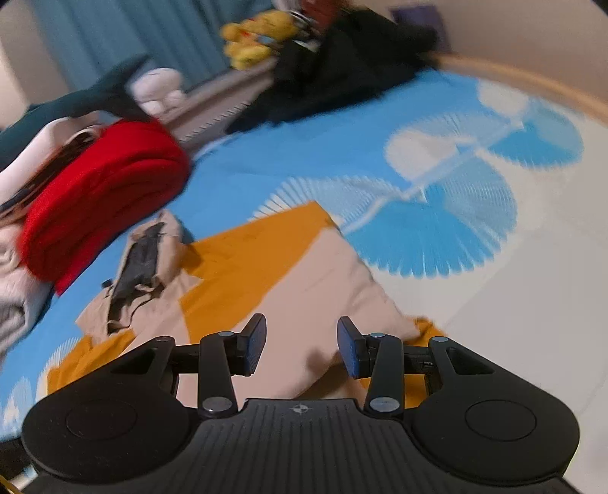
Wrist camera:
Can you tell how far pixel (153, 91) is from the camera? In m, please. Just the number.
0.921
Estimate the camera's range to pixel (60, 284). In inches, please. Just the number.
24.6
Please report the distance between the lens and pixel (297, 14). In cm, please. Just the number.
97.9
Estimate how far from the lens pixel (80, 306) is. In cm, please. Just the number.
53.0
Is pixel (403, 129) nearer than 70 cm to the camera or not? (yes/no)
yes
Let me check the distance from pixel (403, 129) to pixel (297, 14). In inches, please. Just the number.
40.0
